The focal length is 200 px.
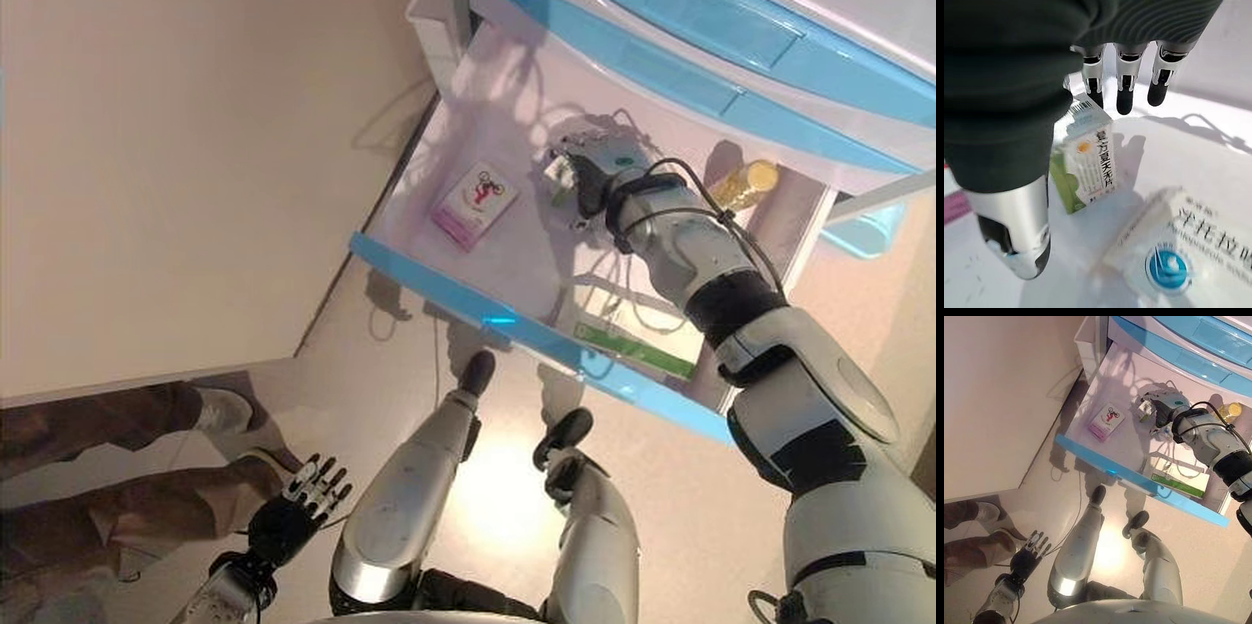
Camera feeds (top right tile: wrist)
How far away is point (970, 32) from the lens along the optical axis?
0.137 feet

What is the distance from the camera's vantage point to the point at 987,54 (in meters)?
0.043

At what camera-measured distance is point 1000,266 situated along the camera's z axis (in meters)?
0.127

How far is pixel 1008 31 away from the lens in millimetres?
43

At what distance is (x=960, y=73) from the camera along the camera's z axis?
0.043 meters

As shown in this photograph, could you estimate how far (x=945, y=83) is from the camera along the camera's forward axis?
0.142ft

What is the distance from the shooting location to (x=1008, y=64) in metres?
0.045
